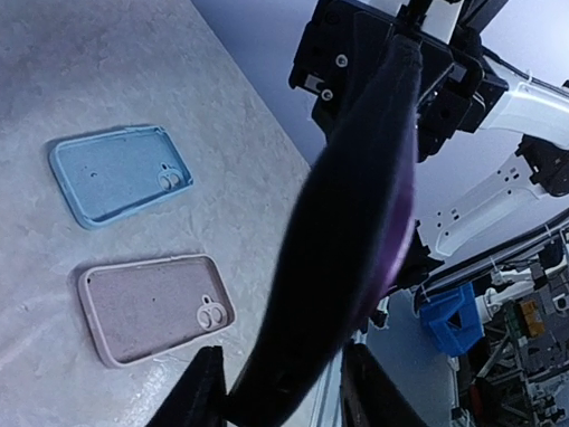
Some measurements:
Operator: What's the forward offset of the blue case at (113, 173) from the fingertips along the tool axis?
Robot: 23.0 cm.
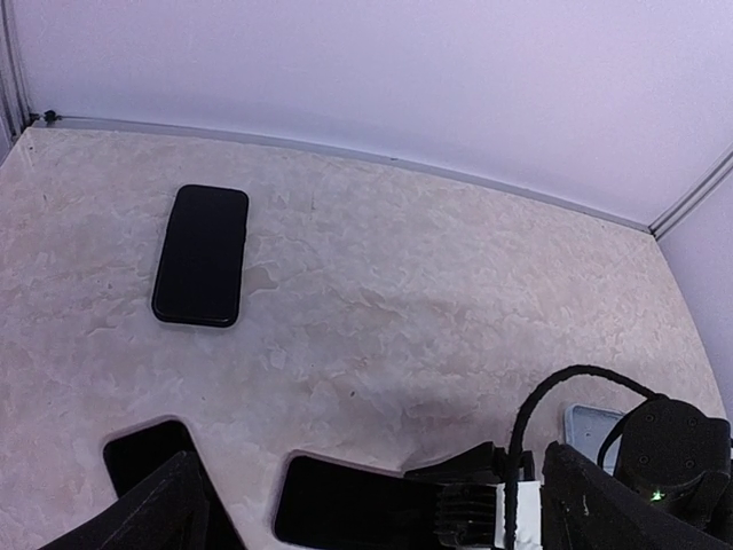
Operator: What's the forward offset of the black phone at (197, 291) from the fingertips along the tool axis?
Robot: 22.4 cm.
